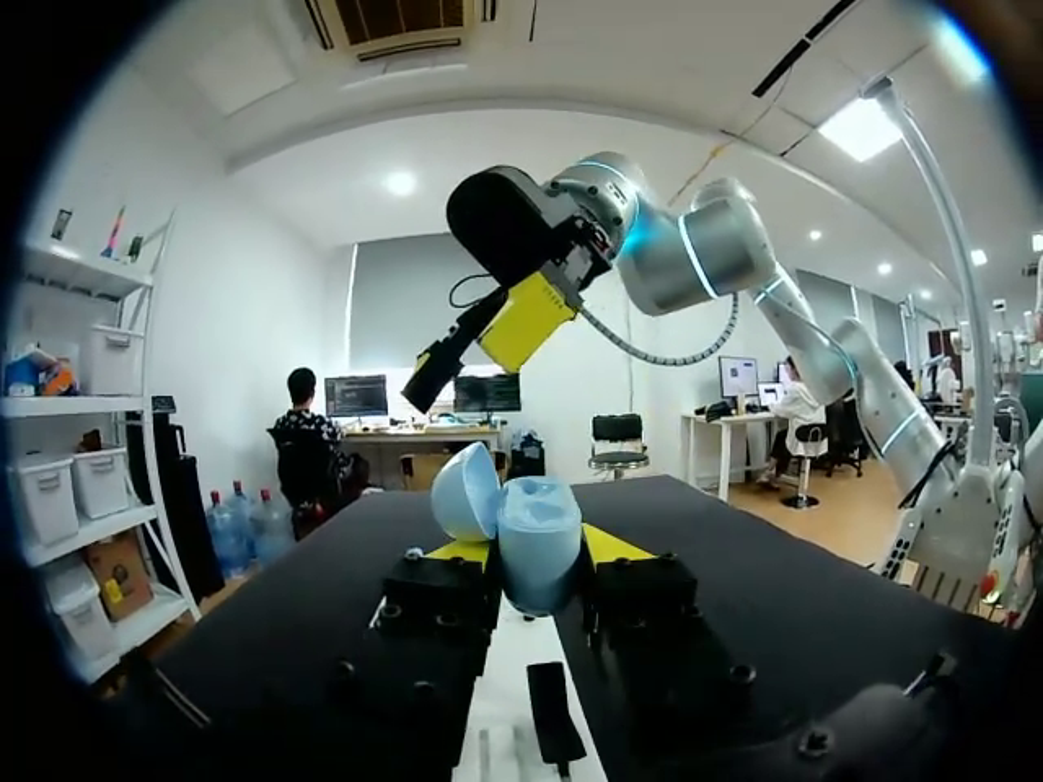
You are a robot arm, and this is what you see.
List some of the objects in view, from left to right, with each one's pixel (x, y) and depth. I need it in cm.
- office chair: [310, 484], 173.3 cm
- computer monitor: [351, 396], 256.4 cm
- computer monitor: [499, 393], 266.4 cm
- office chair: [621, 429], 206.6 cm
- white desk: [691, 422], 268.6 cm
- computer monitor: [739, 375], 249.9 cm
- computer monitor: [770, 395], 250.4 cm
- office chair: [812, 442], 184.1 cm

